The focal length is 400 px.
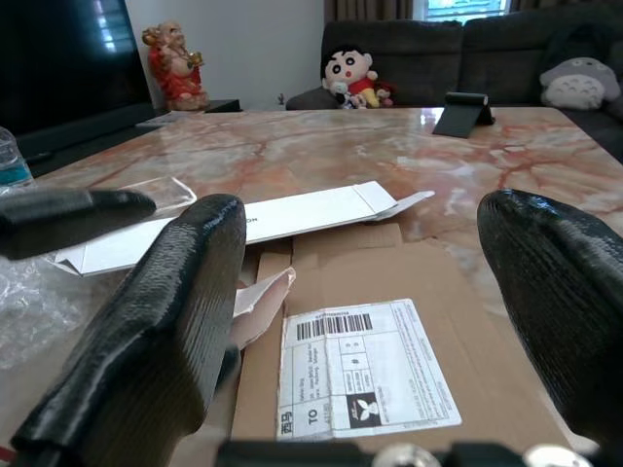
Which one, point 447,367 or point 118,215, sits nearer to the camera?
point 118,215

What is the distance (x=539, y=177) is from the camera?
483mm

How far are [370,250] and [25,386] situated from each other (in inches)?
10.24

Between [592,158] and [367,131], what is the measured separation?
352 mm

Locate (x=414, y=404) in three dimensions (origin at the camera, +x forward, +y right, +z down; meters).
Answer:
(0.205, 0.054, 0.091)

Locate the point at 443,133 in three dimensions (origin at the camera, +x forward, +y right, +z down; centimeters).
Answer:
(67.3, 22.6, -16.2)

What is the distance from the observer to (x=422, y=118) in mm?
794

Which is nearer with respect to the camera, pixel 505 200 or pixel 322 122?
pixel 505 200

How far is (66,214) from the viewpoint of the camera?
0.142 metres

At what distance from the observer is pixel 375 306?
0.901ft

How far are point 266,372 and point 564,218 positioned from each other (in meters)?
0.201

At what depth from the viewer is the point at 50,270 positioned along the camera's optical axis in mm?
307

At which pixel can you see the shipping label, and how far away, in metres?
(366, 366), 0.230 metres

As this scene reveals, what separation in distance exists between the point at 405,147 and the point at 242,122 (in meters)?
0.431

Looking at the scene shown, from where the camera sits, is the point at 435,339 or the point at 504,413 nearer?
the point at 504,413

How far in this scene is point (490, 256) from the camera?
0.097 metres

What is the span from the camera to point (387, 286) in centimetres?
29.4

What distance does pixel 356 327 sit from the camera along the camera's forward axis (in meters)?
0.259
